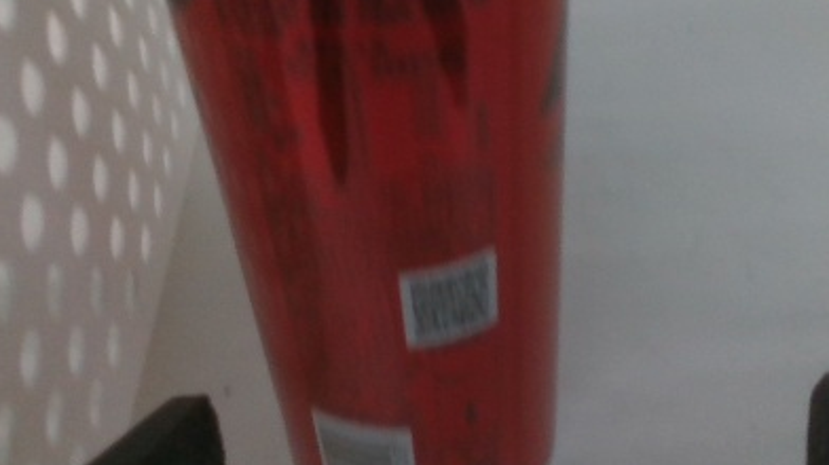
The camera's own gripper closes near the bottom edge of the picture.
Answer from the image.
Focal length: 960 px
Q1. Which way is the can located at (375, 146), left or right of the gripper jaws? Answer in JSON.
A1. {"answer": "left"}

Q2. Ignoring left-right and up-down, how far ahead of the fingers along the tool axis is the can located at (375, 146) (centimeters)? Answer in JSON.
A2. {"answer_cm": 2}

